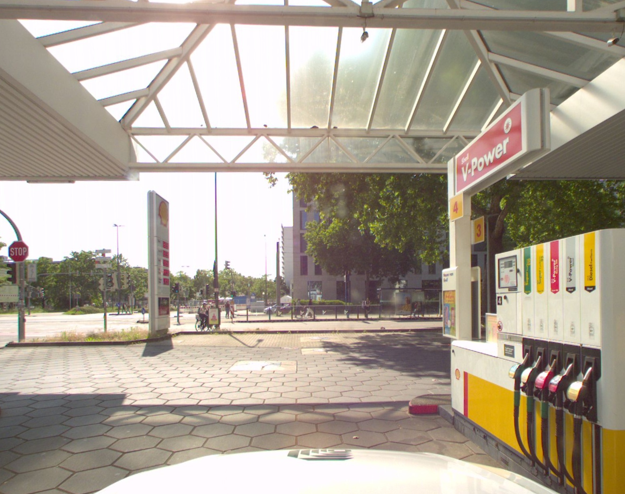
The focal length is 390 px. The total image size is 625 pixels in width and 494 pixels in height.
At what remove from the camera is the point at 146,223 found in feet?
54.1

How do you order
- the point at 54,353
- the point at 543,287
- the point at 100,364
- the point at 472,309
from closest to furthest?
the point at 543,287 → the point at 472,309 → the point at 100,364 → the point at 54,353

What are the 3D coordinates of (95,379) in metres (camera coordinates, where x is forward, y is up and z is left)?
(7.56, -2.63, 4.36)

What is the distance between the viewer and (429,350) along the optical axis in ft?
38.2

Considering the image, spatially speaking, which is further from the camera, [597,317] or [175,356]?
[175,356]

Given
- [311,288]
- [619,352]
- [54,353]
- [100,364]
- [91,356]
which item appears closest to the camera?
[619,352]

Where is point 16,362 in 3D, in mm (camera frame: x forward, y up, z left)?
(10164, -3066, 7935)

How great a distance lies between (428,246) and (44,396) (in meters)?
25.4

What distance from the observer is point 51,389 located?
6585mm

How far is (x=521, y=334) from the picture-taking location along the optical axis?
3.12m

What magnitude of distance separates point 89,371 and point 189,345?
4887 mm

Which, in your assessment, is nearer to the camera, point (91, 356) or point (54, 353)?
point (91, 356)

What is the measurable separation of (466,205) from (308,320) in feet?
86.9

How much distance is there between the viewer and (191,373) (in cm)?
799

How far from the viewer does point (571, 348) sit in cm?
251

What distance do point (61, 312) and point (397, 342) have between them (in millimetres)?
74991

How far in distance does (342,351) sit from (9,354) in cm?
1025

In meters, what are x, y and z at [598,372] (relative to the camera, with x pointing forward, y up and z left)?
(2.34, -0.77, -1.78)

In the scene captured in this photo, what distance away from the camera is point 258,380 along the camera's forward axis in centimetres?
733

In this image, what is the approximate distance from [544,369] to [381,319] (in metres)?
29.1

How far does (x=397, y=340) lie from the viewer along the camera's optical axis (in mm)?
14244

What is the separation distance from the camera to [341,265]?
5826 centimetres

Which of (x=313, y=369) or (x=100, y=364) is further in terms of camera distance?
(x=100, y=364)
